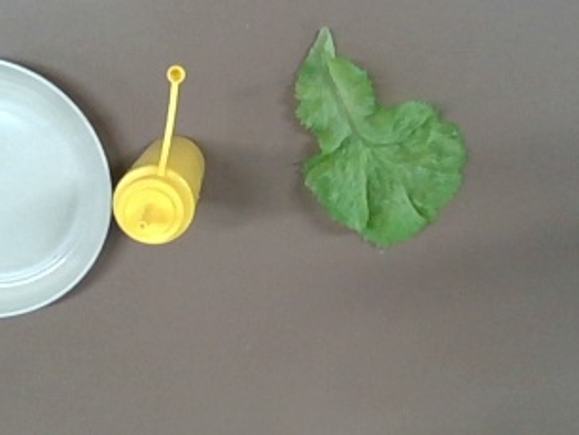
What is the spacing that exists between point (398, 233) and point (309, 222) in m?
0.070

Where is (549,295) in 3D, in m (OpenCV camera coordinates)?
(0.212, 0.064, 0.611)

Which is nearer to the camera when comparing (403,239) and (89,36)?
(89,36)

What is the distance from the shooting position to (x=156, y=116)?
0.551m

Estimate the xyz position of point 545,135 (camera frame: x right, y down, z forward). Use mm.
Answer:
(198, -64, 578)

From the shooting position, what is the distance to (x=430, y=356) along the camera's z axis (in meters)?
0.617

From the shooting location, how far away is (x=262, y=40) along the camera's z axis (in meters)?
0.543

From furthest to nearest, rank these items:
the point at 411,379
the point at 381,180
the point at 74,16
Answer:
the point at 411,379 > the point at 381,180 > the point at 74,16

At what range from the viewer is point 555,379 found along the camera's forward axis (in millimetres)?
630

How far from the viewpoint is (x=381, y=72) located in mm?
556

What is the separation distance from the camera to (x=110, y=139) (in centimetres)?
55.3

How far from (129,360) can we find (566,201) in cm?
37.5

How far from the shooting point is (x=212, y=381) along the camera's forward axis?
0.608m

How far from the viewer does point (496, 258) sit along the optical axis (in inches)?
23.62

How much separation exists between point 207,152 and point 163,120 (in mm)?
41

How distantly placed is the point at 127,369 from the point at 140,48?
261 mm

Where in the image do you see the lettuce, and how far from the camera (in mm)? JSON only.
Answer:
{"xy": [375, 152], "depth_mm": 562}

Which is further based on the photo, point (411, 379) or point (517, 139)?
point (411, 379)
